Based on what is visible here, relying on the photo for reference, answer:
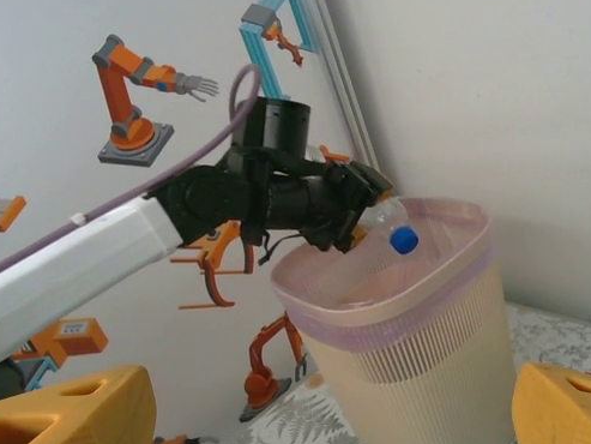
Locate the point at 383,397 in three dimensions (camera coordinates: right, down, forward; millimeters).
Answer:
(96, 193, 513)

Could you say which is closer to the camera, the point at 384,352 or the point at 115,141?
the point at 384,352

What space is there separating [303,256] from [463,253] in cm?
24.1

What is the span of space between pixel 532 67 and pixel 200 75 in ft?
1.721

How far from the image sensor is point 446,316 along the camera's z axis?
1.575 feet

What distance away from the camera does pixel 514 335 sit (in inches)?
30.21

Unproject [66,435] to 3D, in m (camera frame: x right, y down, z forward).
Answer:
(-0.032, 0.030, 0.069)

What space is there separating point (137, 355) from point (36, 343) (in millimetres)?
148

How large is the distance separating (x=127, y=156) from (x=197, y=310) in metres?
0.283

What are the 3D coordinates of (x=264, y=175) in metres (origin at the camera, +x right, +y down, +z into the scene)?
(-0.029, -0.043, 0.446)

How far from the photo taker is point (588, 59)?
591 millimetres

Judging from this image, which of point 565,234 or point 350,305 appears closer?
point 350,305

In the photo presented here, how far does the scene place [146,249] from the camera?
0.405 meters

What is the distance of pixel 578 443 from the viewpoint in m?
0.068

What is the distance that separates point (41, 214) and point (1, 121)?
0.135 m

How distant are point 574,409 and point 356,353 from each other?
17.13 inches

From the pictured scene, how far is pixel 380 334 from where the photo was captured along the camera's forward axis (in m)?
0.466

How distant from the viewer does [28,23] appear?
2.201ft

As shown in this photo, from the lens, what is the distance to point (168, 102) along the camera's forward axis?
781 millimetres

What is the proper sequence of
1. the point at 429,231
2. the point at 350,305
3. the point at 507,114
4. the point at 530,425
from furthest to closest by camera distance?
1. the point at 507,114
2. the point at 429,231
3. the point at 350,305
4. the point at 530,425

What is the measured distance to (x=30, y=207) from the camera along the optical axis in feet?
2.288

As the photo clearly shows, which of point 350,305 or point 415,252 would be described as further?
point 415,252

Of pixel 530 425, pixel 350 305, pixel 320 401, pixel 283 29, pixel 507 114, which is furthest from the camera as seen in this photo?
pixel 283 29
